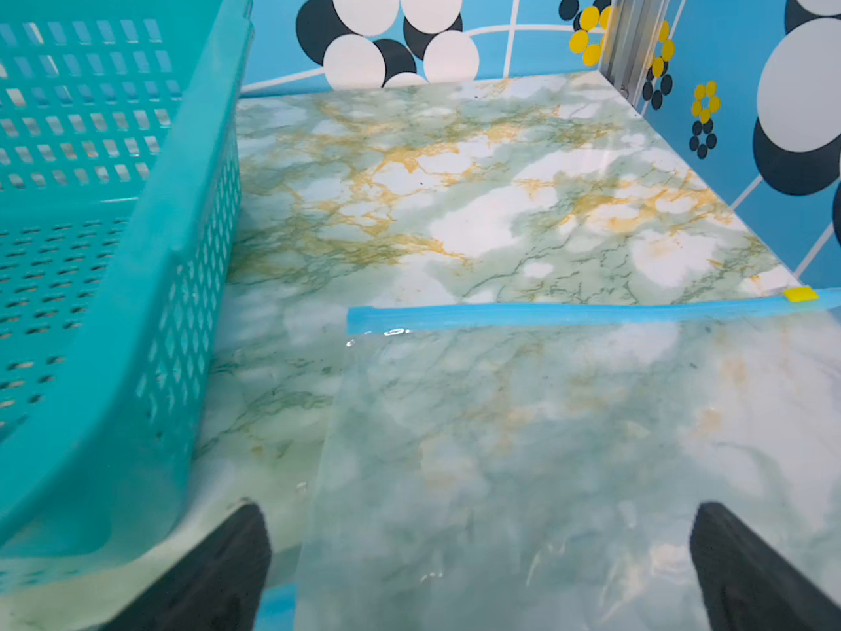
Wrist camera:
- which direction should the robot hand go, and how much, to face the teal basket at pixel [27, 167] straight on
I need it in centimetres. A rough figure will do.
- 25 centimetres left, 3 centimetres up.
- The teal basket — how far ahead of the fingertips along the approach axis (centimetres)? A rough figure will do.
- 18 centimetres.
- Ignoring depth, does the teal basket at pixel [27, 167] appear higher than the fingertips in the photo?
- Yes.
